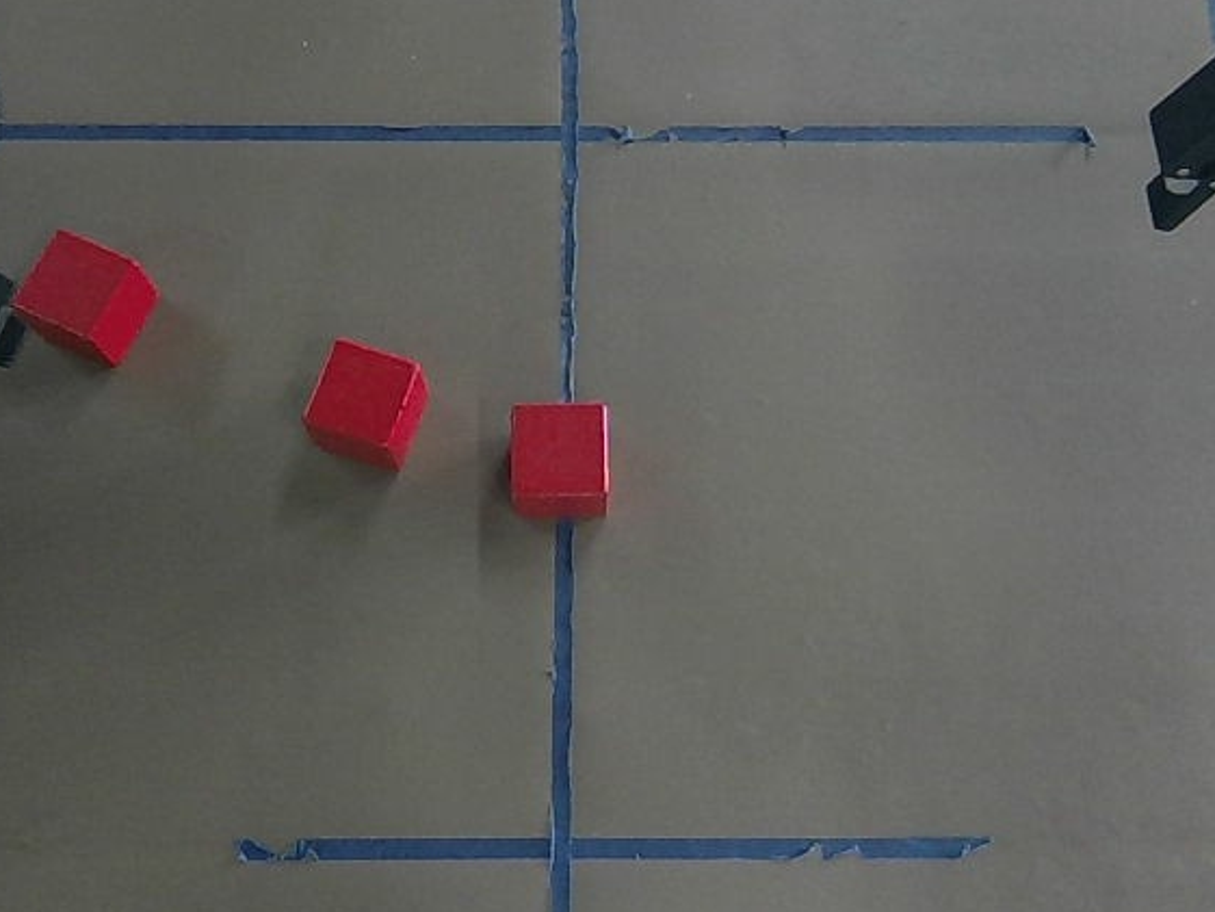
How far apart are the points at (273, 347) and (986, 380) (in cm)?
40.0
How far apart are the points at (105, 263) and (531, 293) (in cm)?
23.2
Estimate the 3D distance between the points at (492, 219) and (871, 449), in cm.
25.2
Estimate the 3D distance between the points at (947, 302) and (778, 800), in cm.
29.1
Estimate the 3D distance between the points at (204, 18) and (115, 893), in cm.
50.0
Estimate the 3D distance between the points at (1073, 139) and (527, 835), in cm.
50.2
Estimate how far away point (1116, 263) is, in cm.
87.0
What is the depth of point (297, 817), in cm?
76.0
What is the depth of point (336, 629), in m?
0.794
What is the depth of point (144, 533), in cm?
81.4
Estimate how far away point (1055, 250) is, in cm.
87.2
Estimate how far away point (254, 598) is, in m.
0.799
